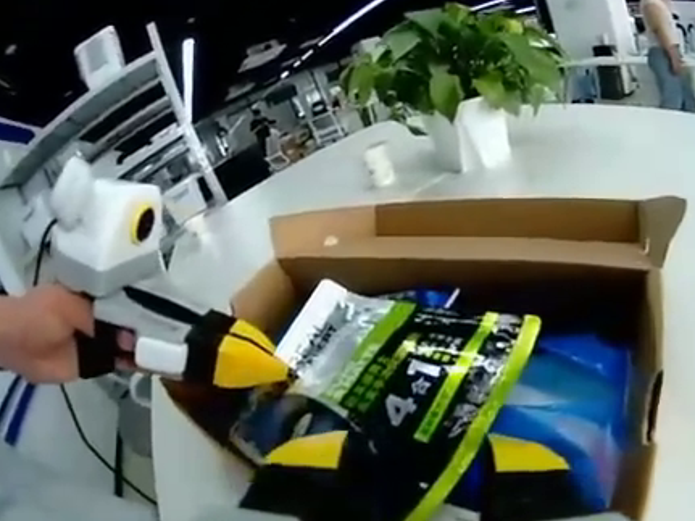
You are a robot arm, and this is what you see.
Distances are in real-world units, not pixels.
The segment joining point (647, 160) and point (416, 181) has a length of 415 millimetres.
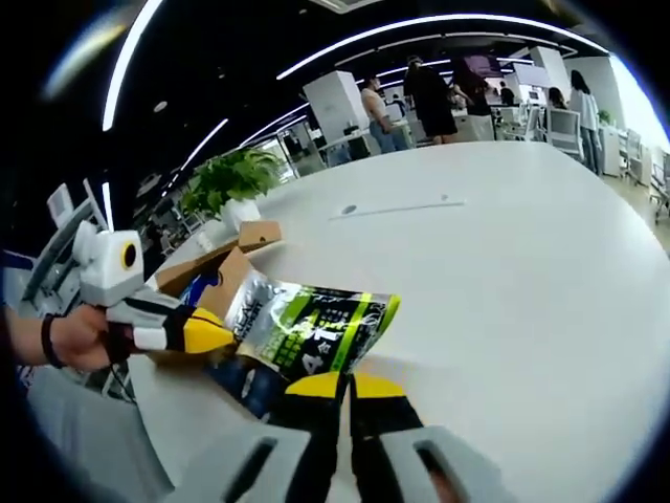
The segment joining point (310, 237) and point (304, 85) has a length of 6024 millimetres.
